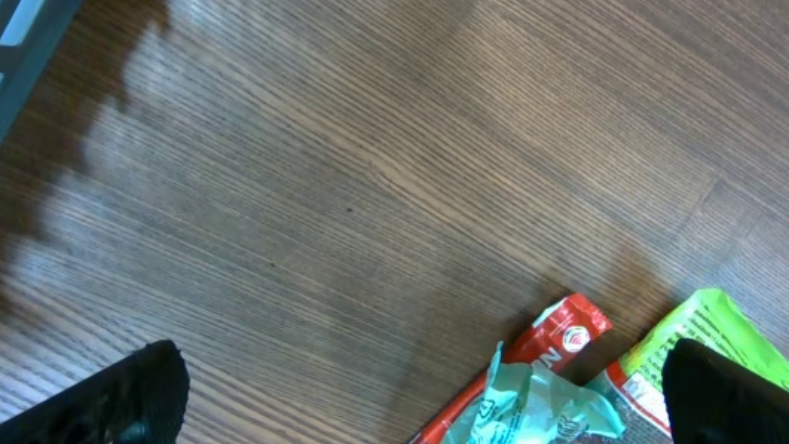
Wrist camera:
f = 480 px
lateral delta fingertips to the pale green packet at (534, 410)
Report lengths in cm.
4.8 centimetres to the right.
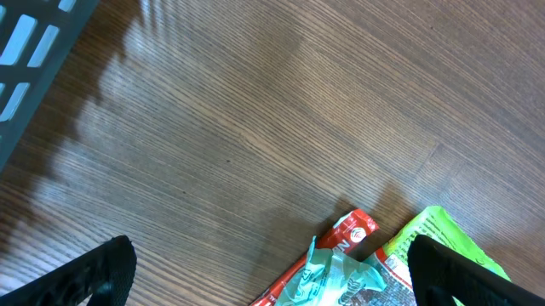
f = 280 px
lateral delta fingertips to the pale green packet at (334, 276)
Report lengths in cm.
4.8 centimetres to the right.
